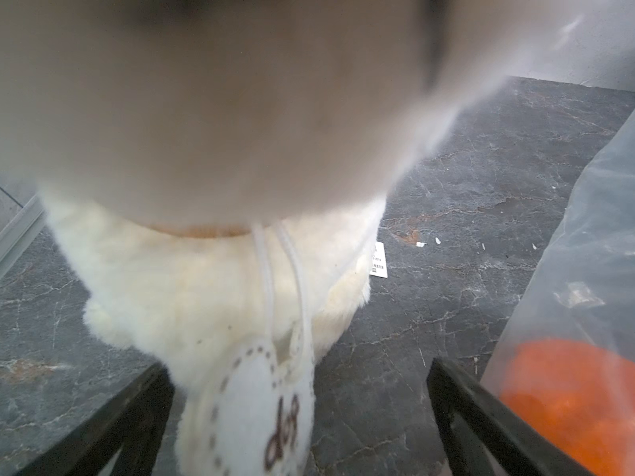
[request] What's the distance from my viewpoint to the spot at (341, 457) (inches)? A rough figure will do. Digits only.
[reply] 5
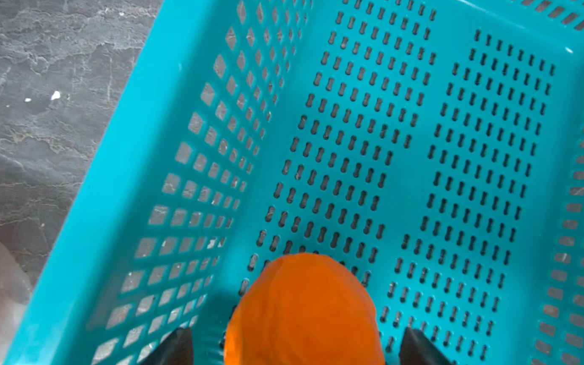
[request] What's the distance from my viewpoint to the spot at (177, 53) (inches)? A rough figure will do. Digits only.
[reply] 3
